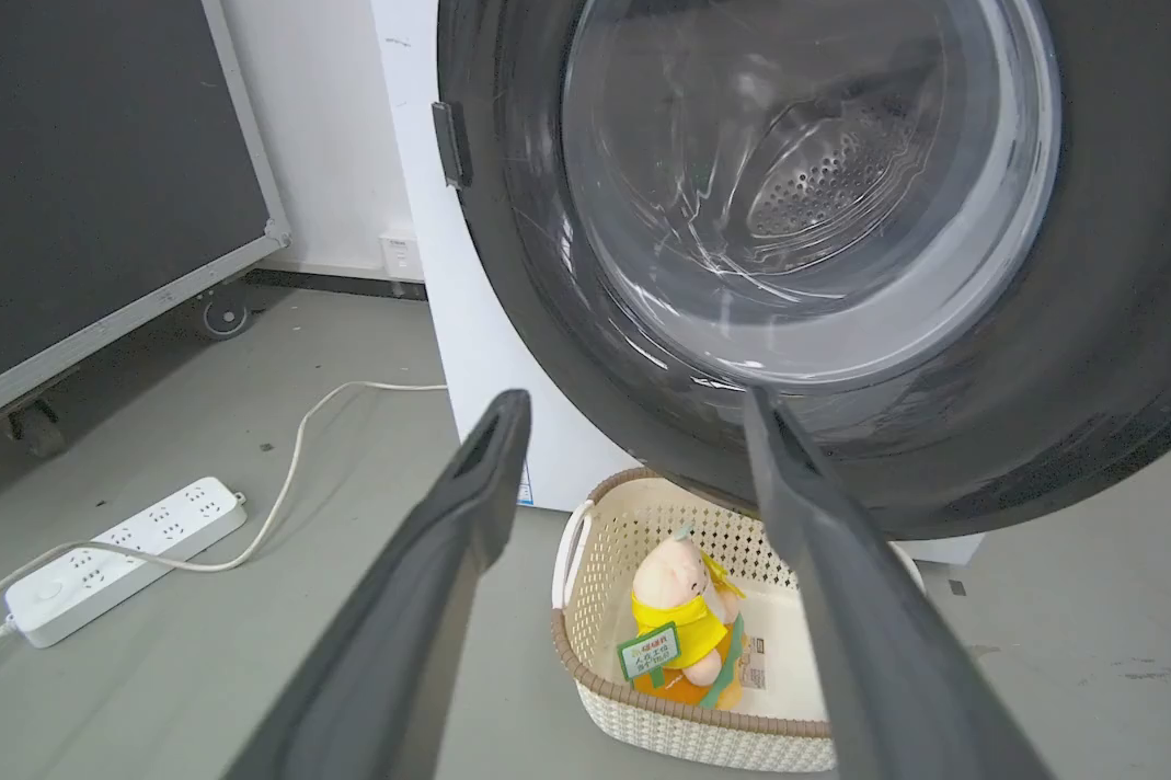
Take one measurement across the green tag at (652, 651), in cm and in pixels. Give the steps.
Physical span ≈ 4.8 cm
Edges: (621, 664), (677, 641)
Span in the image = √((677 - 621)² + (664 - 641)²) = 61 px
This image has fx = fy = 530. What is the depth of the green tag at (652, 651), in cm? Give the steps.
Depth = focal length × physical span / span in the image = 530 × 4.8 / 61 = 41.7 cm
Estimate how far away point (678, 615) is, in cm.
44.9
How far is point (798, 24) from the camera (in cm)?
38.1
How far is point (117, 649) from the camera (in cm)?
55.5
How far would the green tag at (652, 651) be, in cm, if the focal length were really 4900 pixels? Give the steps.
Depth = focal length × physical span / span in the image = 4900 × 4.8 / 61 = 385.6 cm
